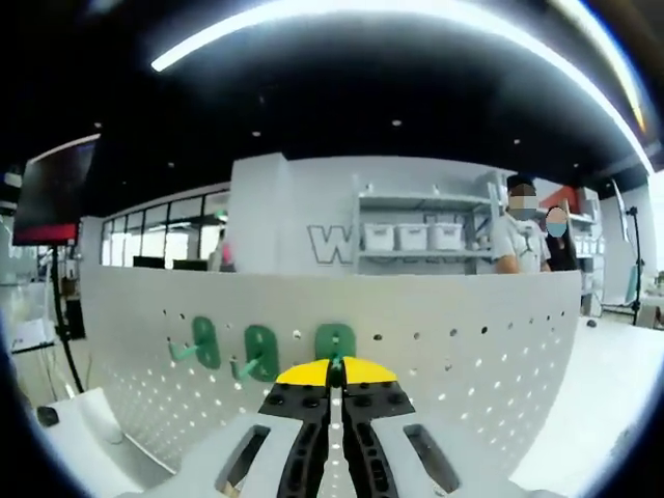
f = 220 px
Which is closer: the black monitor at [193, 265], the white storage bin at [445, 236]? the white storage bin
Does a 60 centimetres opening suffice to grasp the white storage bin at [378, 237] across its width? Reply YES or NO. YES
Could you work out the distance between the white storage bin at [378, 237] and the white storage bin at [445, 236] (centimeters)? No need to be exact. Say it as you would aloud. sixty-five centimetres
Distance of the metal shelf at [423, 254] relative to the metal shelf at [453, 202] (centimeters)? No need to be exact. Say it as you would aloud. seventy-four centimetres
